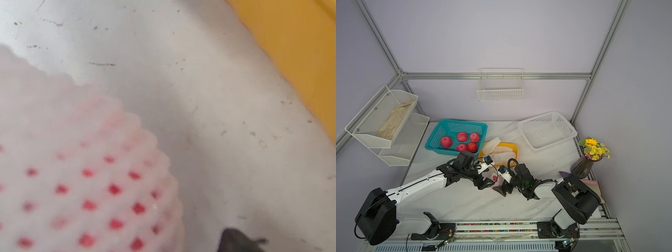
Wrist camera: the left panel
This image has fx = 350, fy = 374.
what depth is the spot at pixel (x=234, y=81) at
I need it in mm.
Around 181 mm.
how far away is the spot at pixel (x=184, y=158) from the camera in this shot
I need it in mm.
Approximately 163 mm.
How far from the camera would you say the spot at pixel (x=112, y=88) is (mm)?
It's about 172 mm away.
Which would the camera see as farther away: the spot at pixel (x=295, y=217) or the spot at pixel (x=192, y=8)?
The spot at pixel (x=192, y=8) is more distant.
